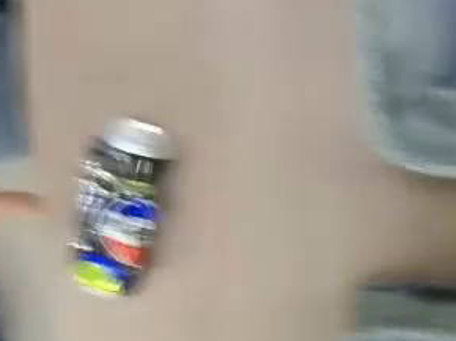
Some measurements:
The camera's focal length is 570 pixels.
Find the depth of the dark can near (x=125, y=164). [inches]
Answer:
Maybe 13.3in.
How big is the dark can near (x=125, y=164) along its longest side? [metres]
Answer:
About 0.120m.
